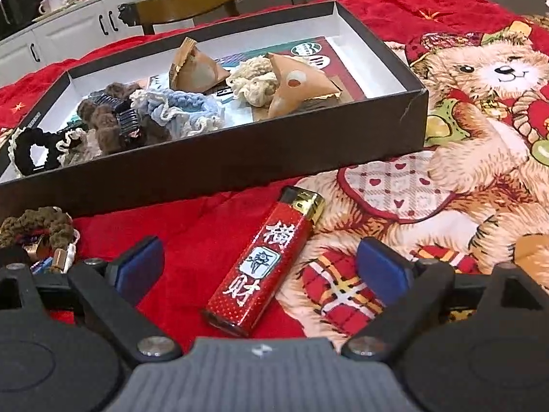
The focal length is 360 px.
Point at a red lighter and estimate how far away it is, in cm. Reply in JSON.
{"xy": [244, 294], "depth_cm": 14.4}
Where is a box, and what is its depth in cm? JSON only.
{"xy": [381, 126], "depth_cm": 19.2}
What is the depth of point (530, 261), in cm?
12.6
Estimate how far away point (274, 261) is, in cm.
15.5
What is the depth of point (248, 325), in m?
0.137
